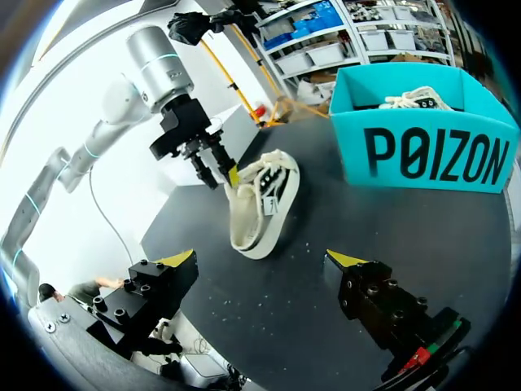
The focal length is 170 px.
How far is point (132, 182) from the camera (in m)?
1.20
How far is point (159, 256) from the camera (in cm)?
50.3
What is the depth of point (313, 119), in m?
0.54
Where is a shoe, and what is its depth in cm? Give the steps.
Position in the image: (259, 208)
Edge pixels: (224, 187), (287, 213)
Size in the image = √((287 - 224)² + (213 - 187)²) = 68 px
True size ≈ 13.1 cm
Depth = focal length · true size / size in the image = 170 · 13.1 / 68 = 32.8 cm
